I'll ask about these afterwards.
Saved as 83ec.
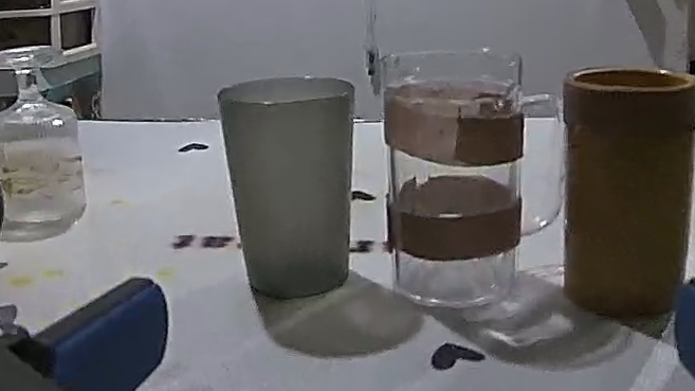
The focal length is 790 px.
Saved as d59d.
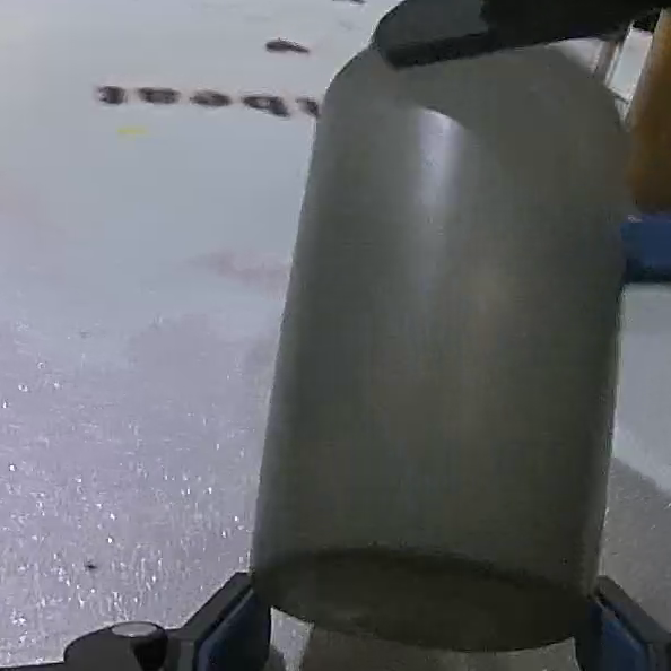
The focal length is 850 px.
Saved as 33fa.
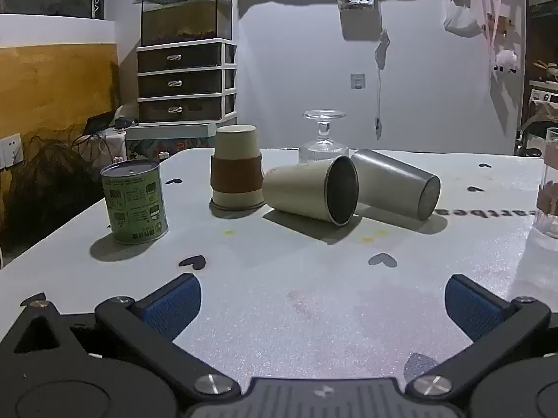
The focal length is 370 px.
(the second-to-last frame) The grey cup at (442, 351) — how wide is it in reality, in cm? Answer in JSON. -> {"answer_cm": 5.6}
